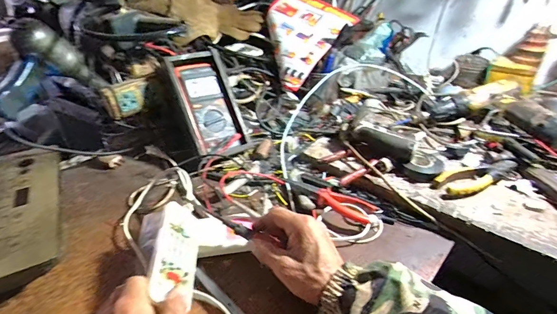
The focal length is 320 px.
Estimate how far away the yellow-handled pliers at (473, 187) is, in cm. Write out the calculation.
Opposite edges: (431, 184), (515, 168)
Actual size across the view ≈ 14.2 cm
Size in pixels = √((515 − 431)² + (184 − 168)²) = 86 px
Distance = focal length × actual size / size in pixels = 320 × 14.2 / 86 = 52.8 cm
